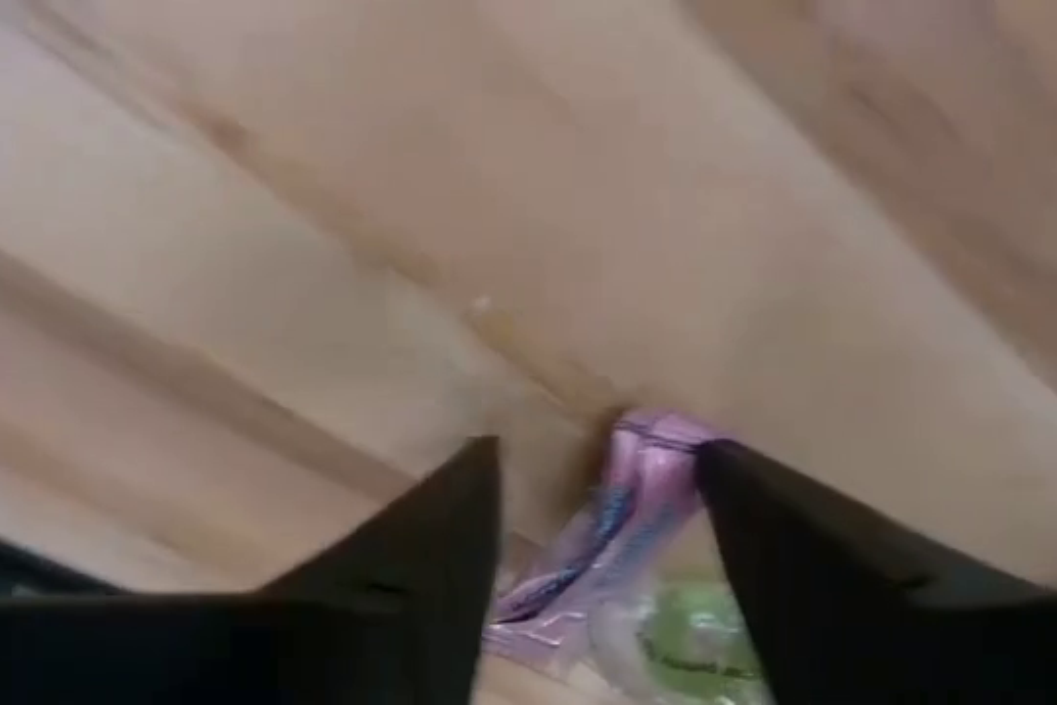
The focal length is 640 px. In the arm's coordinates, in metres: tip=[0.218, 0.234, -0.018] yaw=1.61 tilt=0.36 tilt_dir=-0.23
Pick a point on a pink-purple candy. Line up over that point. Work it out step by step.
Pink-purple candy: pixel (625, 512)
Where the gripper would land: (616, 462)
Offset right in the image ≈ 0.002 m
Offset up in the image ≈ -0.002 m
Image right, in the arm's axes = (cos(yaw), sin(yaw)) = (cos(1.61), sin(1.61)) = (-0.039, 0.999)
Image up, in the arm's axes = (-sin(yaw), cos(yaw)) = (-0.999, -0.039)
Move = offset right · image right + offset up · image up = 0.002 · (-0.039, 0.999) + (-0.002) · (-0.999, -0.039) = (0.002, 0.002) m
Target = tip + move = (0.218, 0.234) + (0.002, 0.002) = (0.220, 0.236) m
Length of the move = √(0.002² + 0.002²) = 0.003 m
Lined up before moving (within 0.02 m)? 0.003 < 0.02, so yes
